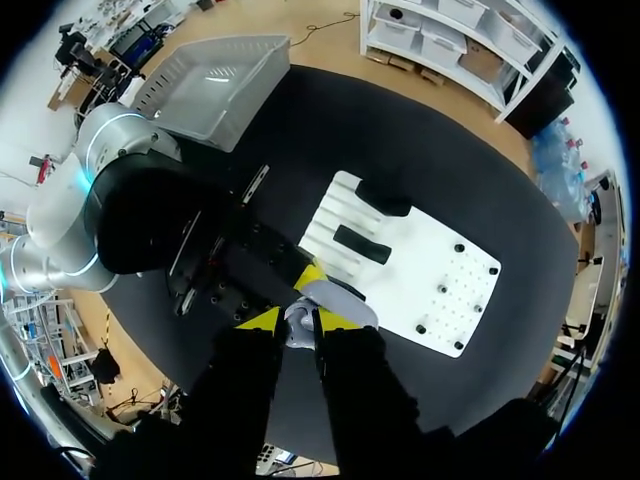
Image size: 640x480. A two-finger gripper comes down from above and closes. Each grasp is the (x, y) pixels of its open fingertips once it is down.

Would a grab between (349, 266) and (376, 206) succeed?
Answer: No

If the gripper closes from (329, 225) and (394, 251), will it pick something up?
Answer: Yes

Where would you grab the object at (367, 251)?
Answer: [[352, 260], [367, 229]]

